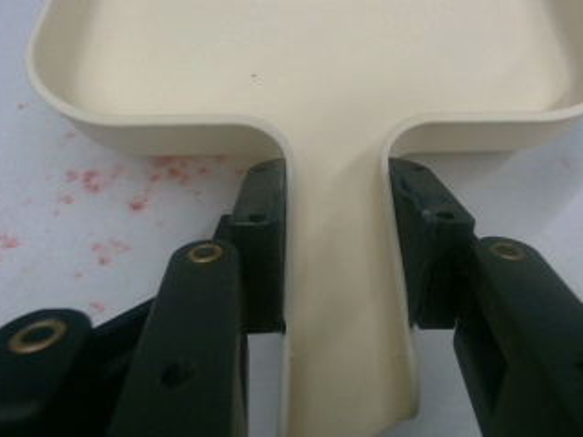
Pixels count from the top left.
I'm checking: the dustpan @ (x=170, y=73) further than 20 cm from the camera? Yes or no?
No.

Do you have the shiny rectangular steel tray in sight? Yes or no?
No.

